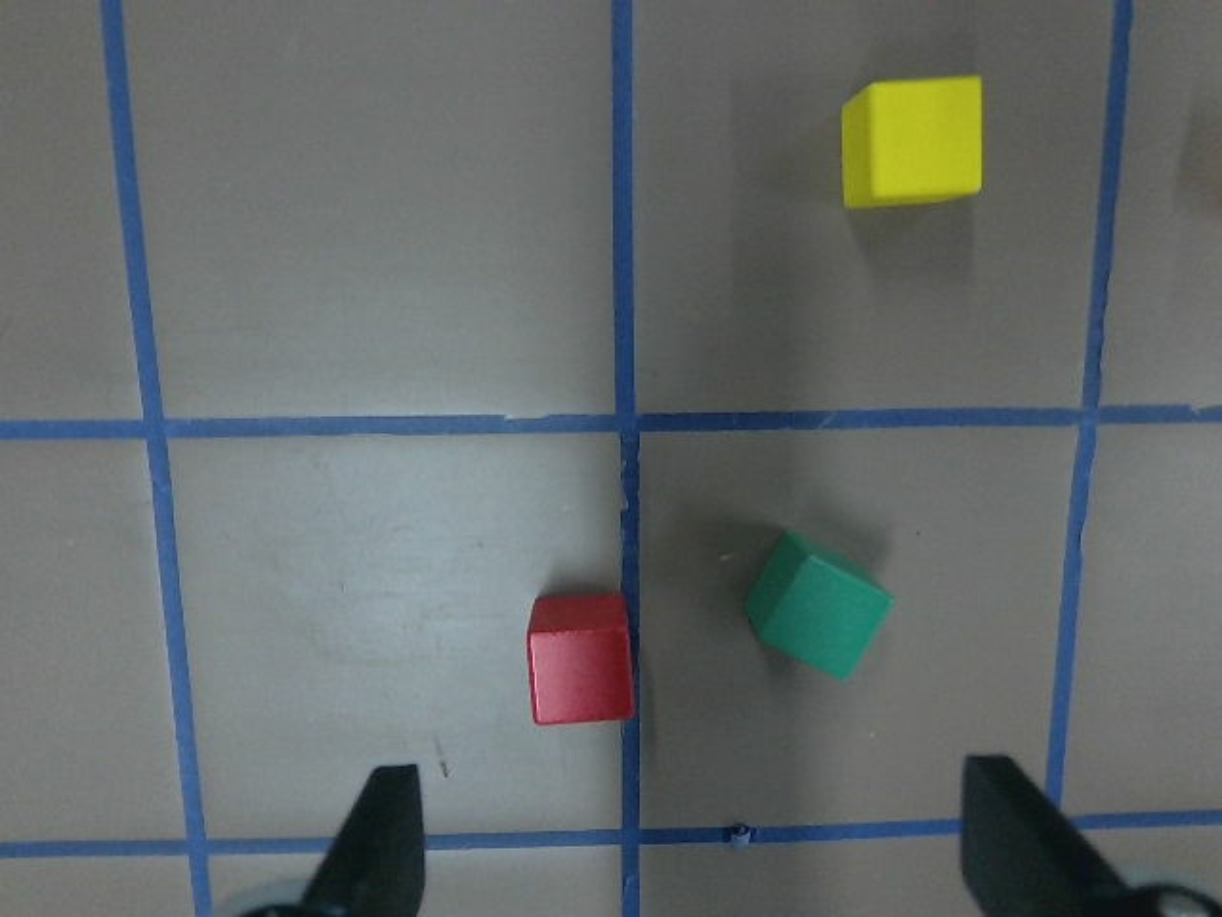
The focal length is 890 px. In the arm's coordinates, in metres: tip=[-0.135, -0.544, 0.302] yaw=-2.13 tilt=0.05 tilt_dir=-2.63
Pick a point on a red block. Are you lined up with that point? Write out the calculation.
Red block: pixel (579, 650)
Where the gripper would land: (620, 494)
Gap right in the picture ≈ -0.023 m
Gap up in the picture ≈ -0.066 m
Picture right, in the arm's axes = (cos(yaw), sin(yaw)) = (cos(-2.13), sin(-2.13)) = (-0.531, -0.848)
Picture up, in the arm's axes = (-sin(yaw), cos(yaw)) = (0.848, -0.531)
Move = gap right * picture right + gap up * picture up = -0.023 * (-0.531, -0.848) + (-0.066) * (0.848, -0.531) = (-0.044, 0.055) m
New position = tip + move = (-0.135, -0.544) + (-0.044, 0.055) = (-0.179, -0.489) m
Length of the move = sqrt((-0.044)^2 + 0.055^2) = 0.070 m
Lined up (within 0.02 m)? 0.070 >= 0.02, so no
